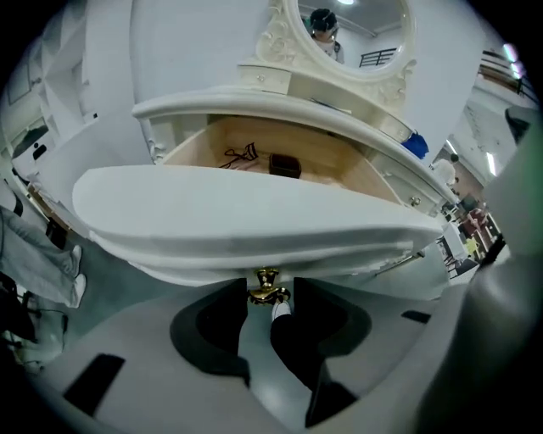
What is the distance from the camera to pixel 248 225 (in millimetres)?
69

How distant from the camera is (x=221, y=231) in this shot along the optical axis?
0.215 feet

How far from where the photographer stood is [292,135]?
0.779 ft

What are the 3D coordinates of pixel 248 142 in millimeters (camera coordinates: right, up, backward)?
(-49, 163, -256)

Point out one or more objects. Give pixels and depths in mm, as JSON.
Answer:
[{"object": "brass knob", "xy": [268, 288], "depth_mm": 82}]

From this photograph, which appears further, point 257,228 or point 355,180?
point 355,180

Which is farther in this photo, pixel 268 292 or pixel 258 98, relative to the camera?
pixel 258 98

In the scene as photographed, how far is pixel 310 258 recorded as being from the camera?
0.083 metres

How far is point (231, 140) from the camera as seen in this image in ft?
0.826

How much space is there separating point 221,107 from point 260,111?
0.053 m

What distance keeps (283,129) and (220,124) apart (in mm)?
125

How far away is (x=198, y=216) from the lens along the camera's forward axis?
0.068 m

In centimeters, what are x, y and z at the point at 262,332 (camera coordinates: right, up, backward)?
(-4.2, -62.9, -55.6)

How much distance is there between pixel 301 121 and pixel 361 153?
156 millimetres

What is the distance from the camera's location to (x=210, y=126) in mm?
176

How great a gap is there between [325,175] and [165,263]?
12.53 inches

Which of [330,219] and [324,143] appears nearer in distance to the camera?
[330,219]

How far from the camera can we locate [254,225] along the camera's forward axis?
0.226 feet
